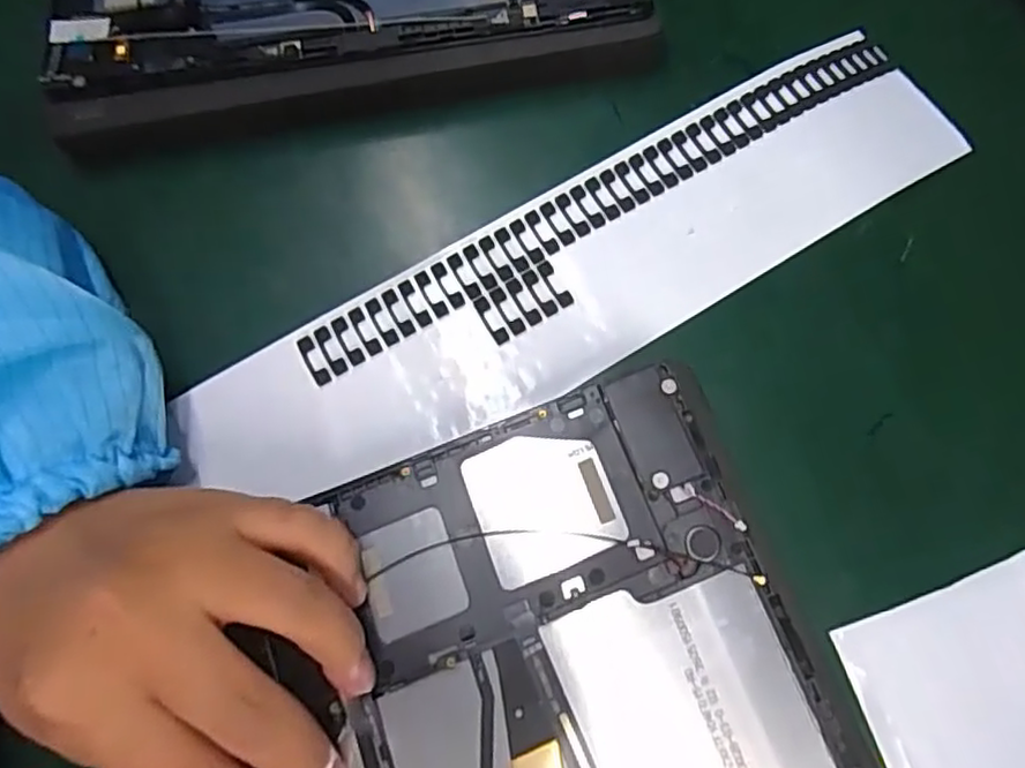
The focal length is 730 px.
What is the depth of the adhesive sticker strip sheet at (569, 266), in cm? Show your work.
Endpoints: (196, 485), (917, 87)
Actual size ≈ 32.2 cm
Size in the image = √((917 - 196)² + (485 - 87)²) = 824 px
Distance = focal length · actual size / size in the image = 730 · 32.2 / 824 = 28.5 cm
